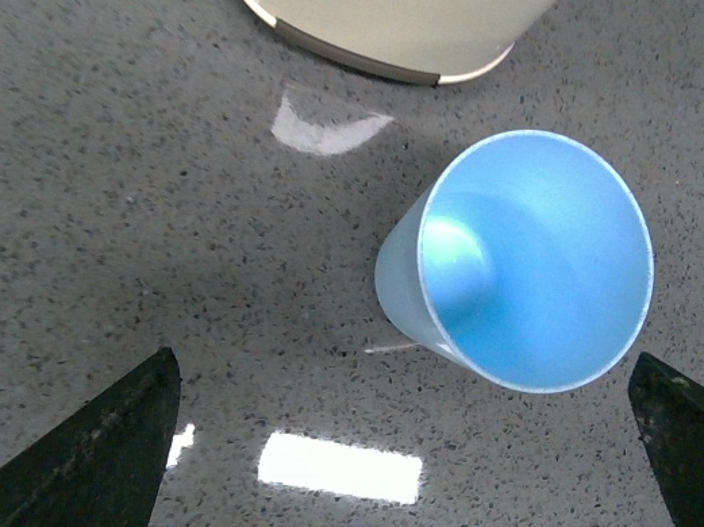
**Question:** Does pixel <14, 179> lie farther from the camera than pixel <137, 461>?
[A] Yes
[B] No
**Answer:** A

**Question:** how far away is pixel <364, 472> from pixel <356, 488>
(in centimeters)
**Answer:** 0.7 centimetres

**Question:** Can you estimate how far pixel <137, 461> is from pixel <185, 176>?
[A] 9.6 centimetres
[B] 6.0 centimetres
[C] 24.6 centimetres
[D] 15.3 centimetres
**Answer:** D

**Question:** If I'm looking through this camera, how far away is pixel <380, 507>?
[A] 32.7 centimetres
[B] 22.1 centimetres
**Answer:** B

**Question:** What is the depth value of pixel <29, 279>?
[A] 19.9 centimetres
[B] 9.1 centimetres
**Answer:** A

